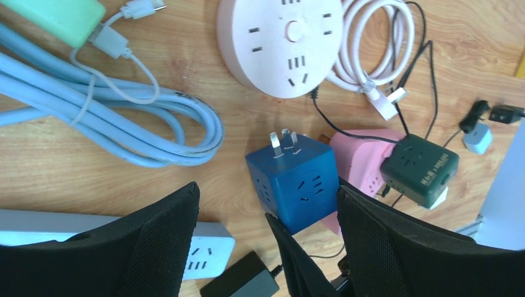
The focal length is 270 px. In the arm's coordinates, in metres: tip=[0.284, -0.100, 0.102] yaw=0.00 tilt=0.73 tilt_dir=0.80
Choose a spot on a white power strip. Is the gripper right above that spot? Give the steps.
White power strip: pixel (28, 227)
Where the gripper would land: (220, 148)
Offset right in the picture ≈ -0.122 m
Offset up in the picture ≈ -0.030 m
Picture right, in the arm's axes = (cos(yaw), sin(yaw)) = (cos(0.00), sin(0.00)) = (1.000, 0.000)
Picture up, in the arm's axes = (-sin(yaw), cos(yaw)) = (0.000, 1.000)
Move = offset right × picture right + offset up × picture up = -0.122 × (1.000, 0.000) + (-0.030) × (0.000, 1.000) = (-0.122, -0.030) m
Target = tip + move = (0.284, -0.100) + (-0.122, -0.030) = (0.162, -0.130) m
Distance to move = √((-0.122)² + (-0.030)²) = 0.126 m
Lined up (within 0.02 m)? 0.126 ≥ 0.02, so no
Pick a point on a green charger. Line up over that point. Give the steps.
Green charger: pixel (68, 18)
Where the gripper would land: (220, 148)
Offset right in the picture ≈ -0.077 m
Offset up in the picture ≈ 0.084 m
Picture right, in the arm's axes = (cos(yaw), sin(yaw)) = (cos(0.00), sin(0.00)) = (1.000, 0.000)
Picture up, in the arm's axes = (-sin(yaw), cos(yaw)) = (0.000, 1.000)
Move = offset right × picture right + offset up × picture up = -0.077 × (1.000, 0.000) + 0.084 × (0.000, 1.000) = (-0.077, 0.084) m
Target = tip + move = (0.284, -0.100) + (-0.077, 0.084) = (0.207, -0.016) m
Distance to move = √((-0.077)² + 0.084²) = 0.114 m
Lined up to begin with (within 0.02 m)? 0.114 ≥ 0.02, so no
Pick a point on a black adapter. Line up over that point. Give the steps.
Black adapter: pixel (420, 167)
Where the gripper would land: (220, 148)
Offset right in the picture ≈ 0.202 m
Offset up in the picture ≈ -0.044 m
Picture right, in the arm's axes = (cos(yaw), sin(yaw)) = (cos(0.00), sin(0.00)) = (1.000, 0.000)
Picture up, in the arm's axes = (-sin(yaw), cos(yaw)) = (0.000, 1.000)
Move = offset right × picture right + offset up × picture up = 0.202 × (1.000, 0.000) + (-0.044) × (0.000, 1.000) = (0.202, -0.044) m
Target = tip + move = (0.284, -0.100) + (0.202, -0.044) = (0.486, -0.144) m
Distance to move = √(0.202² + (-0.044)²) = 0.207 m
Lined up to begin with (within 0.02 m)? 0.207 ≥ 0.02, so no
